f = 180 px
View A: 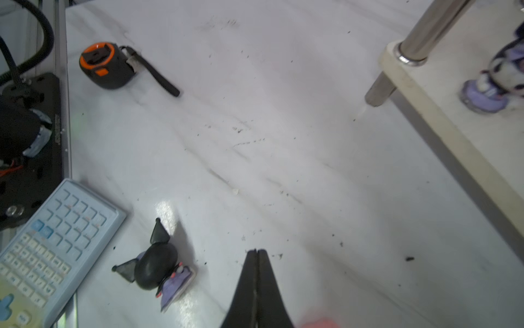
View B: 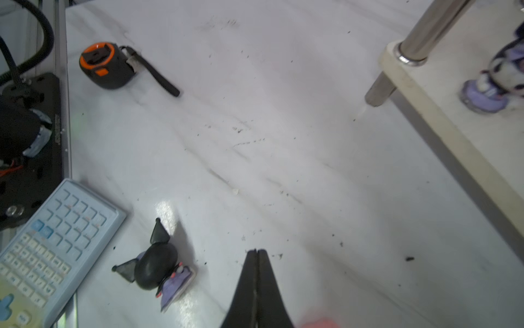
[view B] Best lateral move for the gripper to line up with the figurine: left.
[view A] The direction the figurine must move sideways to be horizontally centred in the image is right.
